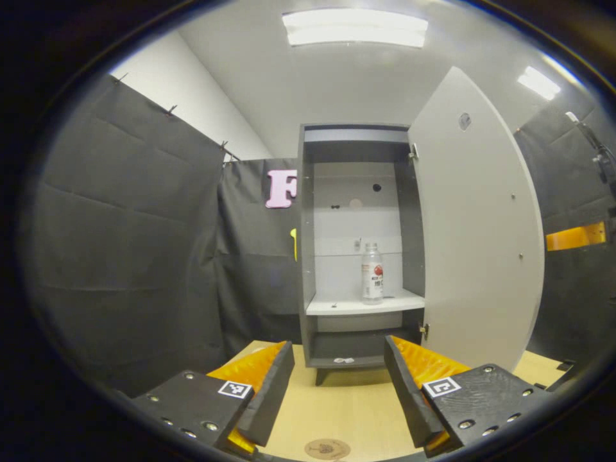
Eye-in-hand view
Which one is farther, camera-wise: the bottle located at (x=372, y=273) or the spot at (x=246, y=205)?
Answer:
spot at (x=246, y=205)
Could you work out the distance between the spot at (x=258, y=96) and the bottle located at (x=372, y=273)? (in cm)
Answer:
287.7
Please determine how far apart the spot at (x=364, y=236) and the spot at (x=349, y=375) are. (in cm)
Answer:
65.8
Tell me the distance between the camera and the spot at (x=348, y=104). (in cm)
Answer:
232.9
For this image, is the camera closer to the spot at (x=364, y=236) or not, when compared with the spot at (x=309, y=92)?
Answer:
Yes
